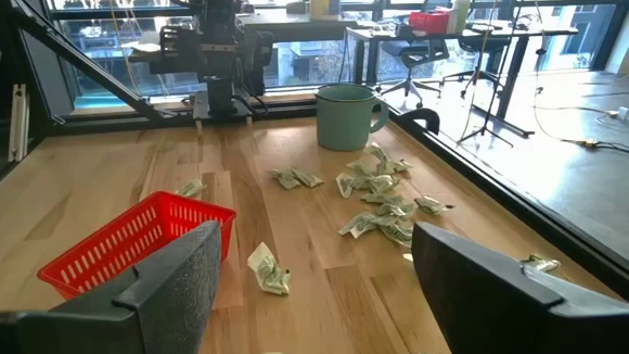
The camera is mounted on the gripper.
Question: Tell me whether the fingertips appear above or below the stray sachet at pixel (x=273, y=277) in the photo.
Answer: above

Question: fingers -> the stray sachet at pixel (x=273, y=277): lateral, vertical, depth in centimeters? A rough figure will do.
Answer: left by 2 centimetres, down by 18 centimetres and forward by 22 centimetres

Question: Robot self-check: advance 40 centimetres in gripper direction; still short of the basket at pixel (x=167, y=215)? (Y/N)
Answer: N

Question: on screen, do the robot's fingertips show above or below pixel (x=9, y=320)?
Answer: above

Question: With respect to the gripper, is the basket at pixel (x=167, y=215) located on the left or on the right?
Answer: left

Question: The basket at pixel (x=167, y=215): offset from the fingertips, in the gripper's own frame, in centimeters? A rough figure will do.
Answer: left by 15 centimetres, down by 14 centimetres and forward by 28 centimetres

